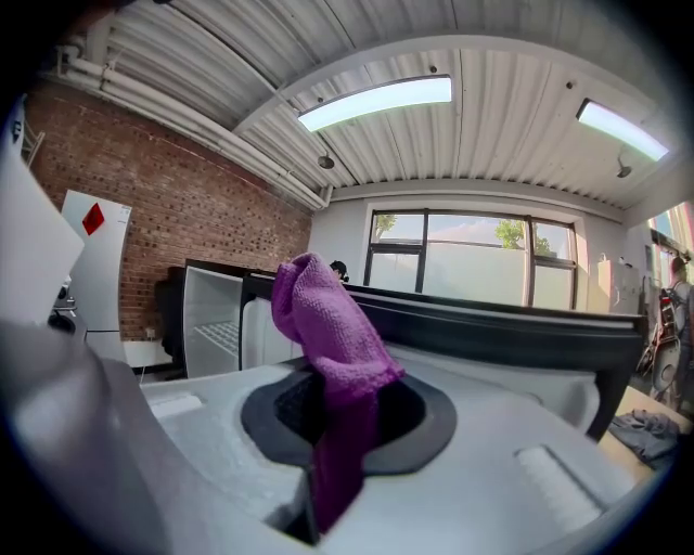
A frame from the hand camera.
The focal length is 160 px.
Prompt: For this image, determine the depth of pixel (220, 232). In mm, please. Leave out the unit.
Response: 1588

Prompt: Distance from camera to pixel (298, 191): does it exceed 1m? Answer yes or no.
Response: Yes.

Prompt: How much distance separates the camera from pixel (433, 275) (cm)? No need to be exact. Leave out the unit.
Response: 229

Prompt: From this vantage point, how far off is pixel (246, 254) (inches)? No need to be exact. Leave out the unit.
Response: 76

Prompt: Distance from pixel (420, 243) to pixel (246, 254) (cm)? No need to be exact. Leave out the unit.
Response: 248

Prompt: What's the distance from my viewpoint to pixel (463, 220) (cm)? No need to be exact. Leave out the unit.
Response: 214

